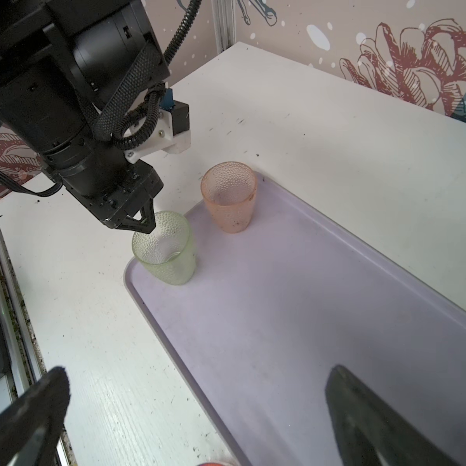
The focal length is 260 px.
Question: gap between jaw tips and the tray at <294, 301>? Answer in a sentence.
Answer: The straight-line distance between the gripper tips and the tray at <294, 301> is 0.263 m.

